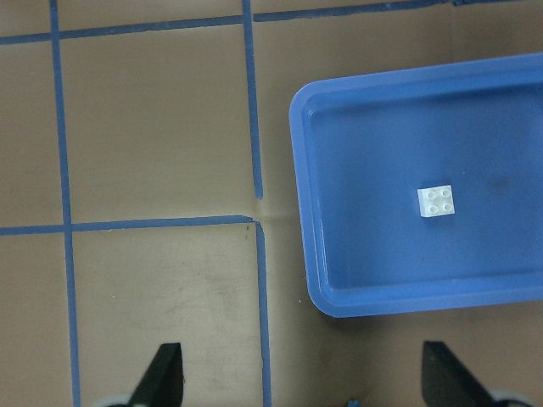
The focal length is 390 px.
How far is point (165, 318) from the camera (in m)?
0.486
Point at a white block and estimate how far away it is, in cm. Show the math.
Pixel: (436, 203)
Endpoints: (419, 203), (452, 199)
Span in the image = √((452 − 419)² + (203 − 199)²) = 33 px
Actual span ≈ 3.6 cm
Depth = focal length × actual span ÷ span in the image = 390 × 3.6 ÷ 33 = 42.5 cm
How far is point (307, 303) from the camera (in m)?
0.475
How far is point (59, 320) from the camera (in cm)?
49.5
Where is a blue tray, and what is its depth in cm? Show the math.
Pixel: (377, 137)
Endpoints: (414, 69), (438, 307)
Span in the image = √((438 − 414)² + (307 − 69)²) = 239 px
Actual span ≈ 26.5 cm
Depth = focal length × actual span ÷ span in the image = 390 × 26.5 ÷ 239 = 43.2 cm
